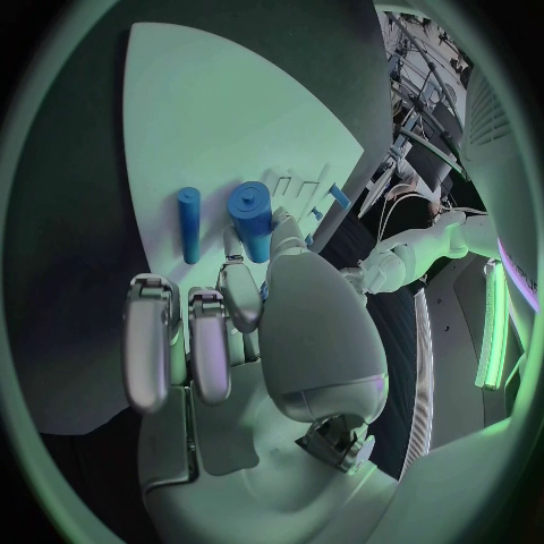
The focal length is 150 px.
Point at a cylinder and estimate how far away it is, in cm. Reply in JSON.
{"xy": [189, 197], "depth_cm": 7.9}
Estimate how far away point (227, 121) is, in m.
0.07
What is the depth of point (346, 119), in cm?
14.8
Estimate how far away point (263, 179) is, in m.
0.13
